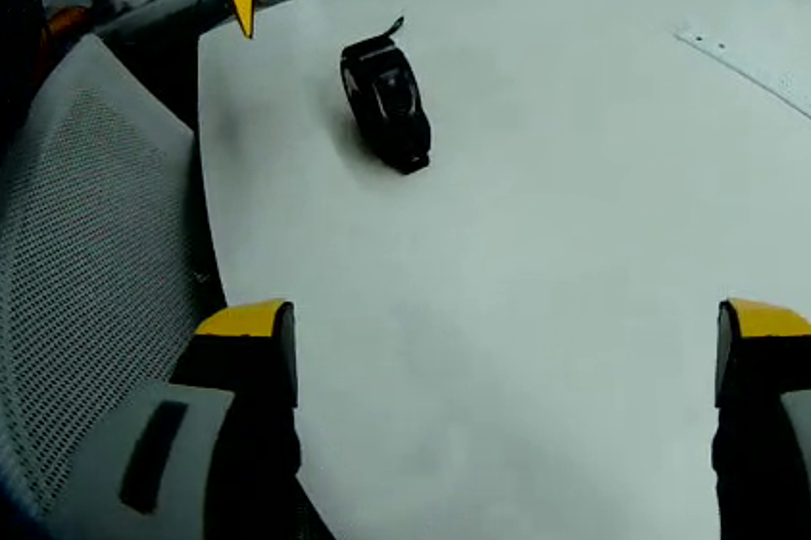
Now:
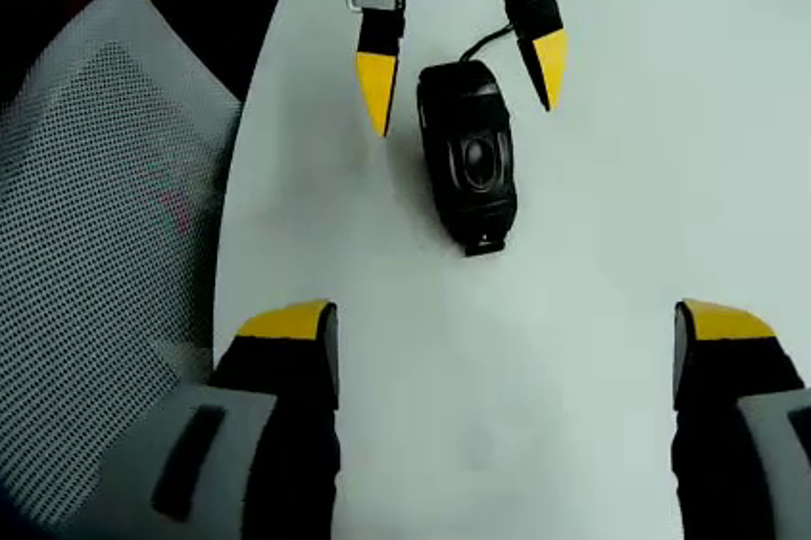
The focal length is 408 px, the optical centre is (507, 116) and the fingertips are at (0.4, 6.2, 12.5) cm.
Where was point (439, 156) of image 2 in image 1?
[366, 104]
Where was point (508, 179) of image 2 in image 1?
[418, 108]
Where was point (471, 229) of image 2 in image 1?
[401, 150]
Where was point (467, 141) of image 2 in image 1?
[385, 75]
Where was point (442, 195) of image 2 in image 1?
[373, 135]
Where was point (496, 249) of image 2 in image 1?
[424, 165]
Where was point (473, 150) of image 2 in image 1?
[390, 81]
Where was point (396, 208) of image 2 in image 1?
[340, 164]
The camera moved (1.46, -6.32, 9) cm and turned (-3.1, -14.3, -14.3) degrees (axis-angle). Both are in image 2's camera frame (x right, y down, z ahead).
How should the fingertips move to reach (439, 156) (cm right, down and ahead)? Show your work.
Same point in image 1: (366, 104)
Lens distortion: small
Without the rotation = (366, 104) rotated by (3.1, 14.3, 14.3) degrees = (481, 62)
Parallax in y = 62 - 156 = -94 px
Pixels from centre = 62 - 116 = -54 px
Depth = (focal length × move down - pixels from centre × move ahead) / parallax = (408 × (-6.32) - (-54) × 9) / (-94) = (-2578.56 - (-486)) / (-94) = -2092.56 / (-94) = 22.3 cm
Right of the camera = (x - centre x) × depth / focal length = (439 - 507) × 22.3 / 408 = -3.7 cm
Down from the camera = (y - centre y) × depth / focal length = (156 - 116) × 22.3 / 408 = 2.2 cm
Offset = (right, down, depth) - fingertips = (-3.7, 2.2, 22.3) - (0.4, 6.2, 12.5) = (-4.1, -4.0, 9.8) cm
Would closing now pinch that exact spot? no
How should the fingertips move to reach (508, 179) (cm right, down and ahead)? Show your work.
Same point in image 1: (418, 108)
Lens distortion: small
Without the rotation = (418, 108) rotated by (3.1, 14.3, 14.3) degrees = (527, 78)
Parallax in y = 78 - 179 = -101 px
Pixels from centre = 78 - 116 = -38 px
Depth = (focal length × move down - pixels from centre × move ahead) / parallax = (408 × (-6.32) - (-38) × 9) / (-101) = (-2578.56 - (-342)) / (-101) = -2236.56 / (-101) = 22.1 cm
Right of the camera = (x - centre x) × depth / focal length = (508 - 507) × 22.1 / 408 = 0.1 cm
Down from the camera = (y - centre y) × depth / focal length = (179 - 116) × 22.1 / 408 = 3.4 cm
Offset = (right, down, depth) - fingertips = (0.1, 3.4, 22.1) - (0.4, 6.2, 12.5) = (-0.3, -2.8, 9.6) cm
Would closing now pinch that exact spot? no
